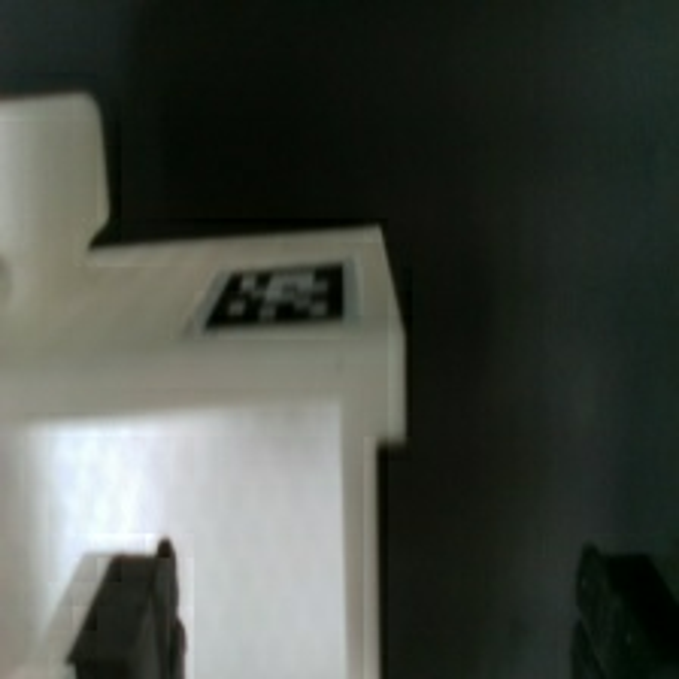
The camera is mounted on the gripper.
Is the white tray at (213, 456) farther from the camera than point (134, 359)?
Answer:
yep
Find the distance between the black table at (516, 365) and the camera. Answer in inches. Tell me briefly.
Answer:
The black table at (516, 365) is at a depth of 4.3in.
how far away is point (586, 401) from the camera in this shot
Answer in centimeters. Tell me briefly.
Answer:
In this image, the depth of point (586, 401) is roughly 11.0cm.
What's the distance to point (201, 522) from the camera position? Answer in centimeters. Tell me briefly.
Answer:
Point (201, 522) has a depth from the camera of 11.2cm.
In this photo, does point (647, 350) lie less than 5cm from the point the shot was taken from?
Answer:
nope
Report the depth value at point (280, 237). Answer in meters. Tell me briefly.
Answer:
The z-distance from the camera to point (280, 237) is 0.104m.
